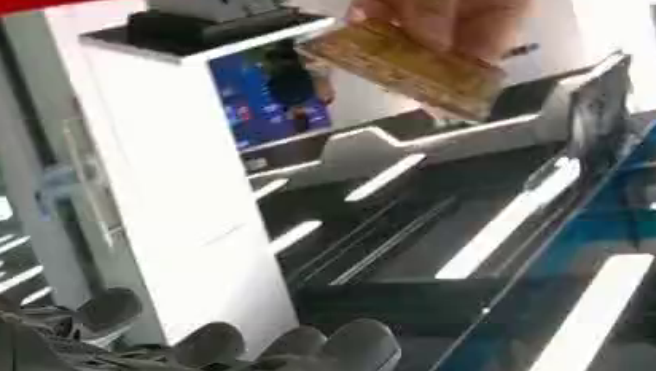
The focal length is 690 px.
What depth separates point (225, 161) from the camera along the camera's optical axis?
12.693 feet

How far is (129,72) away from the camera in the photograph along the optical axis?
3424mm

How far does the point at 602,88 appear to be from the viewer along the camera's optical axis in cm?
483.9

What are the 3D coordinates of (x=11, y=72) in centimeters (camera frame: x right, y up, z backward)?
(-167.7, 60.1, -344.9)

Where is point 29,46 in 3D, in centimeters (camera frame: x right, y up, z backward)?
(-150.8, 70.2, -329.5)

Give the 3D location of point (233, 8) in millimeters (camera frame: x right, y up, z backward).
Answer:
(-196, 361, -1390)

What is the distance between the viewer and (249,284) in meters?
3.903

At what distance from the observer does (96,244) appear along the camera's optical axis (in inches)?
137.57

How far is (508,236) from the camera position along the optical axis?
14.937 feet

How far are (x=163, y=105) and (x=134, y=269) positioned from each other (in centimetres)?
87.2

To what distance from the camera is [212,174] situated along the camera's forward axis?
3.773 m

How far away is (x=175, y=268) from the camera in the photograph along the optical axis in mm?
3514

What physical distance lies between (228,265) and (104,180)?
34.74 inches

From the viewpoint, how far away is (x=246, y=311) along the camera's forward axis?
3.865 meters
